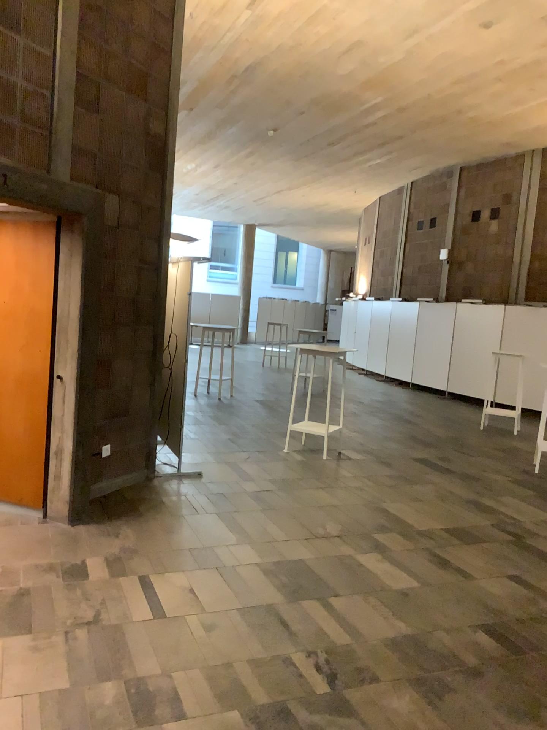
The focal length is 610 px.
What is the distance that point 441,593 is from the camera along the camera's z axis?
11.5ft

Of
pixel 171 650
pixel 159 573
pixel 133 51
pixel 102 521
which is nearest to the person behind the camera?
pixel 171 650

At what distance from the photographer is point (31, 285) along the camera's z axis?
4.18 m

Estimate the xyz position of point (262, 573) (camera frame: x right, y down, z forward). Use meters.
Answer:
(-0.06, 1.26, 3.57)

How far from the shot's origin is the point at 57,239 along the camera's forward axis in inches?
161

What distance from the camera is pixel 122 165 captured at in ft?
15.4

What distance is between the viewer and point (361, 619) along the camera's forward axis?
123 inches

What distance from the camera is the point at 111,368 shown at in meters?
4.79

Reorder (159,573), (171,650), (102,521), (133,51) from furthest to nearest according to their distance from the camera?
(133,51) → (102,521) → (159,573) → (171,650)

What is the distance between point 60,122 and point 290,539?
10.4ft

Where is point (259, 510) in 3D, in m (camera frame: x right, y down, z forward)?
(-0.10, 1.17, 4.64)

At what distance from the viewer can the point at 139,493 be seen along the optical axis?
4879mm

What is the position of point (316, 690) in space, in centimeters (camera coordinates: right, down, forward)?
(18, 138, 253)

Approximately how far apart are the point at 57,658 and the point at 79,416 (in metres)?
1.84

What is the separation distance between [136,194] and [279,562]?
302cm

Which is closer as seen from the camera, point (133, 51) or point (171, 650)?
point (171, 650)

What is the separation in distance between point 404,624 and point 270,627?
0.70 metres

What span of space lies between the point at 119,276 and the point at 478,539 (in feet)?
11.0

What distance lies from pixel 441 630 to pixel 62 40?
4217mm

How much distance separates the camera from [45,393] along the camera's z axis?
4.19 m

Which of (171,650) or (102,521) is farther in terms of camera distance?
(102,521)

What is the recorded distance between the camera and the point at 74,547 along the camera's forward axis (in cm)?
373

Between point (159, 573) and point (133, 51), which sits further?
point (133, 51)
